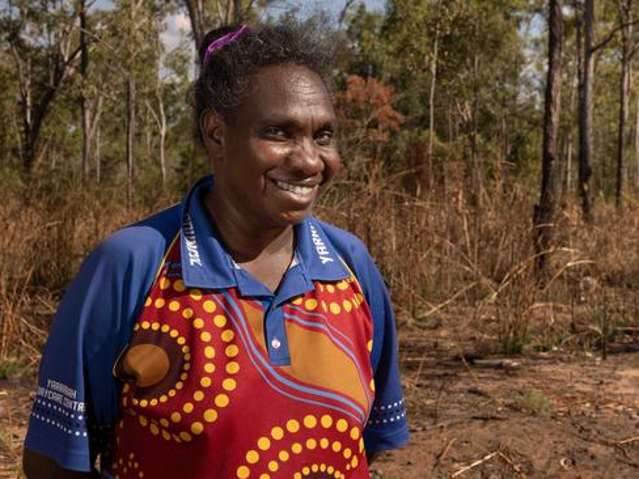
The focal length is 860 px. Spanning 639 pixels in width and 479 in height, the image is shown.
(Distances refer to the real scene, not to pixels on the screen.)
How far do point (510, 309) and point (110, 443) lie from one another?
3.44 metres

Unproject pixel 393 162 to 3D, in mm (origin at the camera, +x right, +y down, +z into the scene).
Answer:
(574, -594, 6690)

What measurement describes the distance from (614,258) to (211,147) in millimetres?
5373

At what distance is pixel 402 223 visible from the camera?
5.23m

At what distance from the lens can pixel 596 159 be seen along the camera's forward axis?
33419 mm

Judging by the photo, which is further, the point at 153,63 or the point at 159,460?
the point at 153,63

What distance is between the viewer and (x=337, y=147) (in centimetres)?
139

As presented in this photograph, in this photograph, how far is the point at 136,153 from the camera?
3931 cm

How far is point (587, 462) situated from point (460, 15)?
59.5 feet

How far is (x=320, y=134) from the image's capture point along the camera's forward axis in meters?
1.33

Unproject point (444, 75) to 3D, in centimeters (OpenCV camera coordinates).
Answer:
(334, -439, 2303)

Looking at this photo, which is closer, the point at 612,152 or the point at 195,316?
the point at 195,316

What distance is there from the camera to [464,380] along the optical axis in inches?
161

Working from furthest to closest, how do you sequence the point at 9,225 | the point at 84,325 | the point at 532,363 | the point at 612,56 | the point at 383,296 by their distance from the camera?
the point at 612,56, the point at 9,225, the point at 532,363, the point at 383,296, the point at 84,325

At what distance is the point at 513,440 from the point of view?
123 inches

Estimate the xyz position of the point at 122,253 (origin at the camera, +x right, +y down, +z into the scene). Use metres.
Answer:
(-0.27, 0.02, 1.18)

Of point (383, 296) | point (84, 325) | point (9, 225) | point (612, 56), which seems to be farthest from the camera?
point (612, 56)

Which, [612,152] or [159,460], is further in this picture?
[612,152]

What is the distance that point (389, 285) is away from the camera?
5218 millimetres

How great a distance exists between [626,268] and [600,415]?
2.65 m

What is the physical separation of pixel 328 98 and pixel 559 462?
82.4 inches

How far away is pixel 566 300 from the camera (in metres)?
5.71

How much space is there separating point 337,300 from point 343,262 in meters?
0.09
